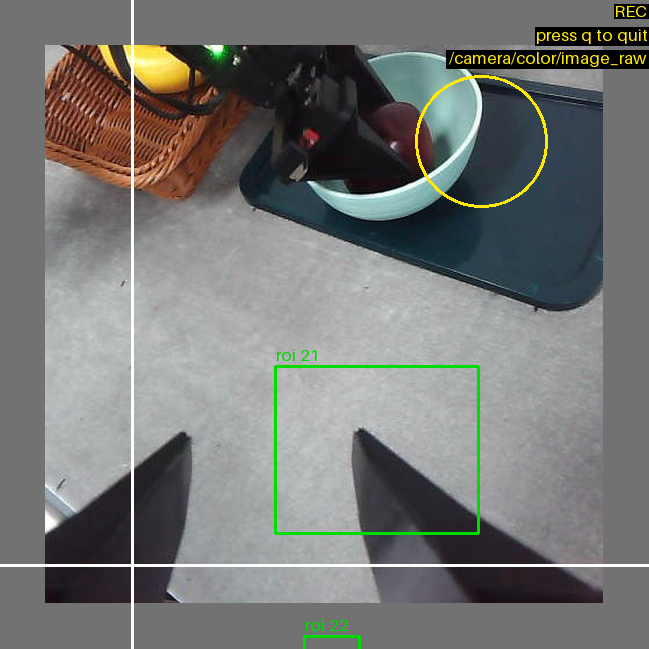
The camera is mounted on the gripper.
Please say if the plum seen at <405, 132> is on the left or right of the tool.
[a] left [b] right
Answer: [b] right
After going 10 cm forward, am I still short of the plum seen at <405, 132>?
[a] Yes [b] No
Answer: [a] Yes
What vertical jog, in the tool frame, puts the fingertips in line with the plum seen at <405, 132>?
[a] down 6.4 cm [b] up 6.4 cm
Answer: [b] up 6.4 cm
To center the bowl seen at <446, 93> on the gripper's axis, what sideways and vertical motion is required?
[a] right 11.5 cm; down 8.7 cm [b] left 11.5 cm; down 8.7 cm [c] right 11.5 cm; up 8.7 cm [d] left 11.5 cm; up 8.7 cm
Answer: [c] right 11.5 cm; up 8.7 cm
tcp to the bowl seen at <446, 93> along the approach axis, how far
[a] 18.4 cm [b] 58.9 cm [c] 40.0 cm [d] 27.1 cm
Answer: [d] 27.1 cm
